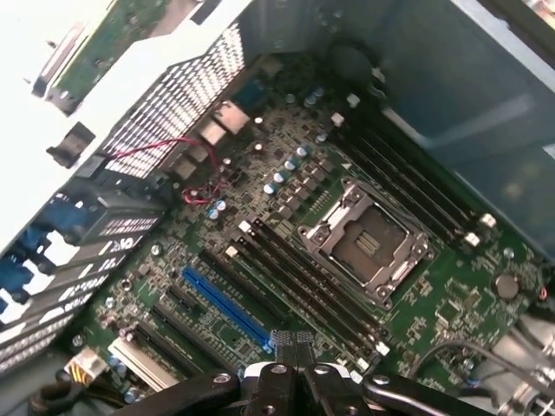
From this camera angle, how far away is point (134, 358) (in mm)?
274

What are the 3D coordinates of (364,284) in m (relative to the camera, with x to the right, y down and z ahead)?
(0.073, 0.061, 0.285)

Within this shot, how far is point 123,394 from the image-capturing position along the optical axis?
0.938 ft

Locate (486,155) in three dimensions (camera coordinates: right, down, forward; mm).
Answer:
(147, -40, 237)

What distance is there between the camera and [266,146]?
29.1 centimetres

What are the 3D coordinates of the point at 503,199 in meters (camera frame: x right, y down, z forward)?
(0.179, -0.010, 0.268)

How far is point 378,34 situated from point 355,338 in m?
0.231

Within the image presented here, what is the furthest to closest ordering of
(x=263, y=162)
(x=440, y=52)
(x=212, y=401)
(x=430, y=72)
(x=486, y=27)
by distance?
(x=263, y=162) → (x=430, y=72) → (x=440, y=52) → (x=486, y=27) → (x=212, y=401)

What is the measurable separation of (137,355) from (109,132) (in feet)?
0.692

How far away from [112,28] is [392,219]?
0.259 meters

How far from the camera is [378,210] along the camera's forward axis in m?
0.289

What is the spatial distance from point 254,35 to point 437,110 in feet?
0.447

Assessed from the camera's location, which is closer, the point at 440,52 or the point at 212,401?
the point at 212,401

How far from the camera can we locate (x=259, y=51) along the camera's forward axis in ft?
0.788

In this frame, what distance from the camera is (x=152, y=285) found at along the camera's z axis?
288 millimetres

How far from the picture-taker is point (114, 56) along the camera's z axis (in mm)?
260

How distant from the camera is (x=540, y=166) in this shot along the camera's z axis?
207mm

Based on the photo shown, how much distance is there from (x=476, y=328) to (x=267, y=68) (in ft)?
0.922

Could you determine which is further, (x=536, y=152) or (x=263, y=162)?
(x=263, y=162)

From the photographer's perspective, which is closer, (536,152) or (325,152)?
(536,152)

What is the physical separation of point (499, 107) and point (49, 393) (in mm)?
343

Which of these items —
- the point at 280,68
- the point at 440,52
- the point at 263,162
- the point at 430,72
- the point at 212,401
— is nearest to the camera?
the point at 212,401

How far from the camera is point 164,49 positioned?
143 millimetres
